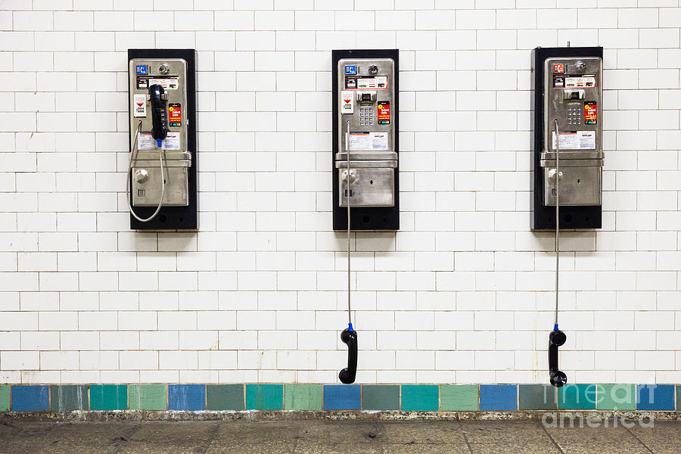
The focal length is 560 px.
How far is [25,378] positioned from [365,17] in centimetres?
278

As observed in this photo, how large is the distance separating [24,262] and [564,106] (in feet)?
10.1

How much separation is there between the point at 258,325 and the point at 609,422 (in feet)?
6.66

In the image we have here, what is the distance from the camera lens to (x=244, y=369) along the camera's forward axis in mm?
3193

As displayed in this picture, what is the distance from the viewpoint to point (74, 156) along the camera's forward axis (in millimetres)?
3154

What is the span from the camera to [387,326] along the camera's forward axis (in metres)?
3.18

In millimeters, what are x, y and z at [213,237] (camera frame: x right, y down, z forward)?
(-716, 57, 3174)

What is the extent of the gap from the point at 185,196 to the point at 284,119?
2.25ft

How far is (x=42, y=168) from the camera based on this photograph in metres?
3.15

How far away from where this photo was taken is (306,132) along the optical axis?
124 inches

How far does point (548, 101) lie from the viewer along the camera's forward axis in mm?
3008

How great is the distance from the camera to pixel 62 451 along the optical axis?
2797mm

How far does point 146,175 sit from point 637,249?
2.73 meters

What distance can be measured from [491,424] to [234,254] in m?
1.71

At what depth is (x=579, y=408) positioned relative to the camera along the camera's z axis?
3180 mm

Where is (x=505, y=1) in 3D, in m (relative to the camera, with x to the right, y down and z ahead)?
(0.91, -1.24, 3.11)

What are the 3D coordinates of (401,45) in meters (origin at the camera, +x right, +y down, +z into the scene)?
(0.34, -1.00, 3.12)

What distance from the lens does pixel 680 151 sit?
3131mm
